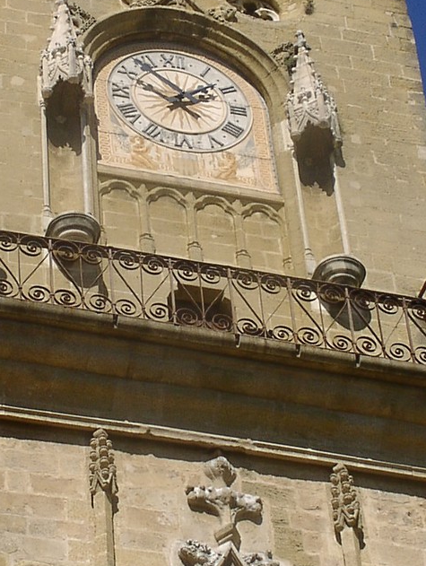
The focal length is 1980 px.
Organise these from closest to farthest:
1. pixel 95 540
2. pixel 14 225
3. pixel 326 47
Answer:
pixel 95 540, pixel 14 225, pixel 326 47

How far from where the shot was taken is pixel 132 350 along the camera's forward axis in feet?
62.0

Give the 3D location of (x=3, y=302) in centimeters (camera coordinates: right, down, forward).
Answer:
(-198, 19, 1868)

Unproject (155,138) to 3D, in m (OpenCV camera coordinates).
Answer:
(-0.66, -1.67, 22.78)

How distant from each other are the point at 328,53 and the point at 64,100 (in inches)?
154

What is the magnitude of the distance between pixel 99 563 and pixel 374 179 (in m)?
7.37

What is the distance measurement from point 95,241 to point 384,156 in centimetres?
446

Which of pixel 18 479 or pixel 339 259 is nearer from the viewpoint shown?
pixel 18 479

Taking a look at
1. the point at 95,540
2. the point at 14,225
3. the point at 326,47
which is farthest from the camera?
the point at 326,47

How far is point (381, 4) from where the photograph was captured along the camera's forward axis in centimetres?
2578

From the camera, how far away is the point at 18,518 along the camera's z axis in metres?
17.6

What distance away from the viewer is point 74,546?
57.5 ft

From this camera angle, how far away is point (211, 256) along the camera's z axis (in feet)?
70.9

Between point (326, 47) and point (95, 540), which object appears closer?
point (95, 540)

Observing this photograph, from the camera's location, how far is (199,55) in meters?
24.0

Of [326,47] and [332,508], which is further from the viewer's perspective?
[326,47]

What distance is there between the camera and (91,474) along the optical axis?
18.0 meters

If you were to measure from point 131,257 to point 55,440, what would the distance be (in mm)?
2611

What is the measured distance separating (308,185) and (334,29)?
303cm

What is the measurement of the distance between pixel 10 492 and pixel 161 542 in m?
1.43

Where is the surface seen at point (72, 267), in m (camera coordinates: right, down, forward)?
(-1.44, -0.16, 20.20)

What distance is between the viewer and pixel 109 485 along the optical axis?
18.0 metres

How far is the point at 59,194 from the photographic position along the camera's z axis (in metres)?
21.5
